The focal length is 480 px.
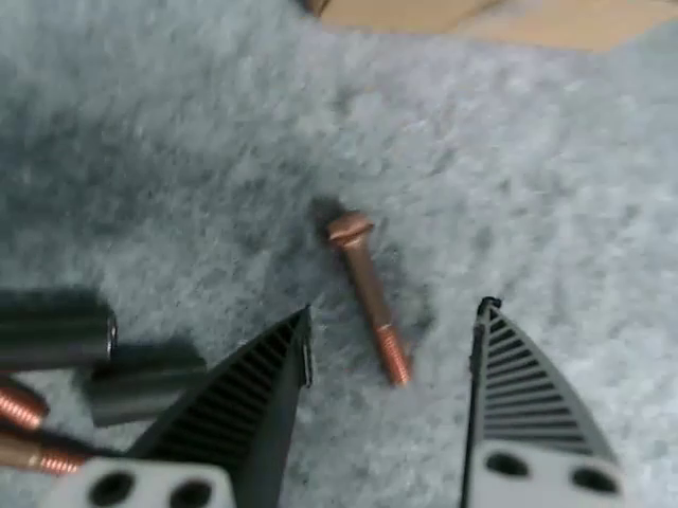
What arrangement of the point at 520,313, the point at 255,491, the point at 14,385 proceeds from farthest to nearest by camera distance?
the point at 520,313 → the point at 14,385 → the point at 255,491

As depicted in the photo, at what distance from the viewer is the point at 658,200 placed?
0.818 feet

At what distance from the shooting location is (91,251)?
163 millimetres

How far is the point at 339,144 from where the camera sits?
0.639ft

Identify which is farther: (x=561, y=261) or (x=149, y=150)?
(x=561, y=261)

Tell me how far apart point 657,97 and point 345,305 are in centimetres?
20.9

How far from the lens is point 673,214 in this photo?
25.2 cm

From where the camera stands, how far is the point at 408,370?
0.194 meters

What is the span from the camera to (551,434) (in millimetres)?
77

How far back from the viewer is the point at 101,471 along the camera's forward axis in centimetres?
7.2

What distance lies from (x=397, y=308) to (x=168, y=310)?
89mm

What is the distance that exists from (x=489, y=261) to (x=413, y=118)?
0.072 m

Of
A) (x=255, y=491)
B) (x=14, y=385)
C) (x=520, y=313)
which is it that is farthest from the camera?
(x=520, y=313)

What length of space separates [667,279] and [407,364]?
6.07 inches

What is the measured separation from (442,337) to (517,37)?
0.443ft

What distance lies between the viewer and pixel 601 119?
0.242m

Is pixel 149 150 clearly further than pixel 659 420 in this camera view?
No

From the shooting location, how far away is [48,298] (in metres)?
0.157

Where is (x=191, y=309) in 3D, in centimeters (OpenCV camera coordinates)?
(-5.3, 2.0, 17.1)

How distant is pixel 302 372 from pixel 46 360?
8.4 cm

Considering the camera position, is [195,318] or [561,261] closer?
[195,318]

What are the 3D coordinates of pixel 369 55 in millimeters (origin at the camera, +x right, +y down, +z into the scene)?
(13, -84, 203)

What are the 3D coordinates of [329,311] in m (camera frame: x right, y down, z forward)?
(-0.004, 0.023, 0.187)
